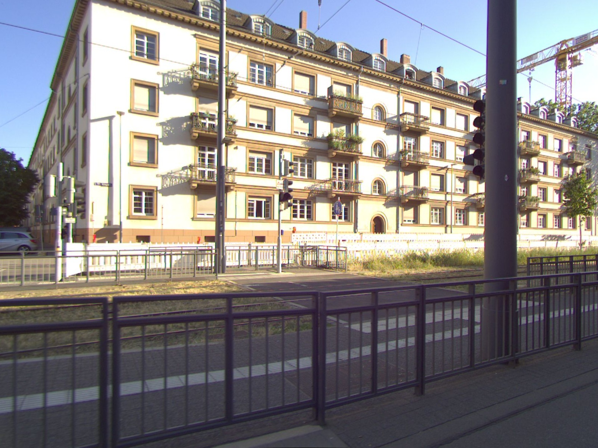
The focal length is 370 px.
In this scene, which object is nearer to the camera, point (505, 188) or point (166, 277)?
point (505, 188)

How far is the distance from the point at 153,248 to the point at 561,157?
53.1m

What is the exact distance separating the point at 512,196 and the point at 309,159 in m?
28.3

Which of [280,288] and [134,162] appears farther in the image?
[134,162]

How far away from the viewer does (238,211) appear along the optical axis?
26240 millimetres

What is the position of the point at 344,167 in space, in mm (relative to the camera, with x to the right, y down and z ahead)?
(4208, -5072, 34083)

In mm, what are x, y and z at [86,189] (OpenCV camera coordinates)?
(-12480, -1926, 21933)

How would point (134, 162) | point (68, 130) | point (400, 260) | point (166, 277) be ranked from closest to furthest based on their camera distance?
point (166, 277) < point (400, 260) < point (134, 162) < point (68, 130)

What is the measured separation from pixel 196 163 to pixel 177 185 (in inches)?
73.7

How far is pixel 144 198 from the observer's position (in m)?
23.5

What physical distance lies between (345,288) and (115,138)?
62.3 ft

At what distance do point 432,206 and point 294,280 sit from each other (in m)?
28.9

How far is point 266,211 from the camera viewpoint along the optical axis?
32.0 m

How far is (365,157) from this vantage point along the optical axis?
31.8 metres

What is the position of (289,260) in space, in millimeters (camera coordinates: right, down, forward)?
(-389, 1483, 15410)

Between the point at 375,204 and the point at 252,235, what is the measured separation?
11.8 meters

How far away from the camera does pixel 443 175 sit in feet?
120

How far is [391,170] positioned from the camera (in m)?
33.2

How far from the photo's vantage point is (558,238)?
26590mm

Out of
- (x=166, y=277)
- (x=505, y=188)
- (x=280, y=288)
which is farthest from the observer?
(x=166, y=277)

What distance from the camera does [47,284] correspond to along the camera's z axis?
9876mm

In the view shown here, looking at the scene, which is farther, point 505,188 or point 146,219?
point 146,219

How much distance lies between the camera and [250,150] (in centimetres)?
2689
